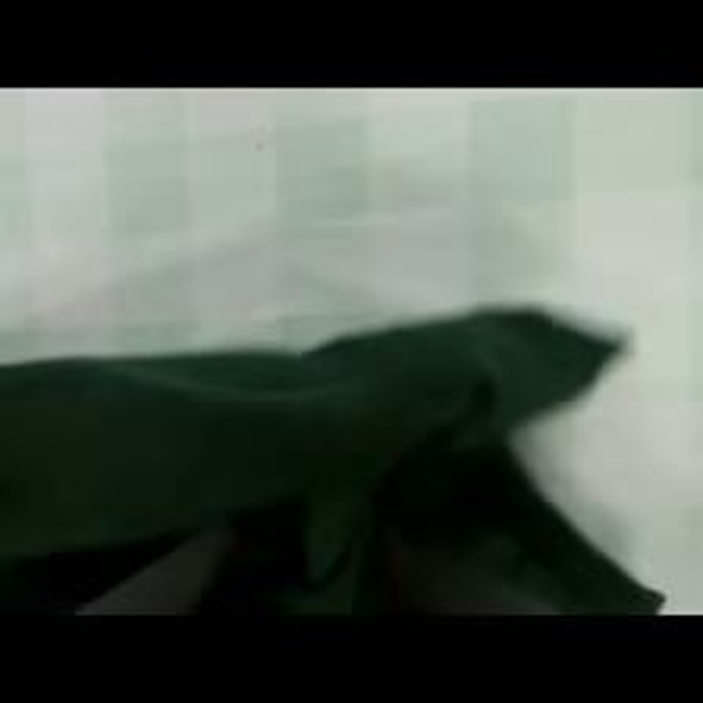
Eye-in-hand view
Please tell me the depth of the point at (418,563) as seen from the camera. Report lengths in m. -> Approx. 0.163m.
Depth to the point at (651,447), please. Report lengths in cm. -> Approx. 28.3cm.
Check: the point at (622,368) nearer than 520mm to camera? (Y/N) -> Y.
